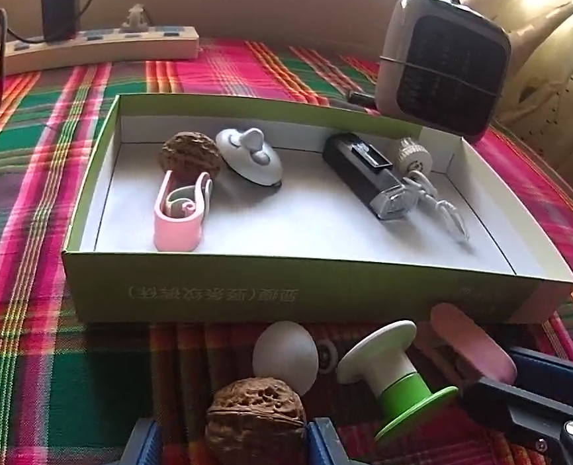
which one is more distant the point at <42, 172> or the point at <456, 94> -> The point at <456, 94>.
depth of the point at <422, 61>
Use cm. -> 32.2 cm.
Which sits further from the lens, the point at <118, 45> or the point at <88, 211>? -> The point at <118, 45>.
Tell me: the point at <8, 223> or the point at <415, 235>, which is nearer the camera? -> The point at <8, 223>.
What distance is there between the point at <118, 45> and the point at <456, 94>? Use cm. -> 33.2 cm.
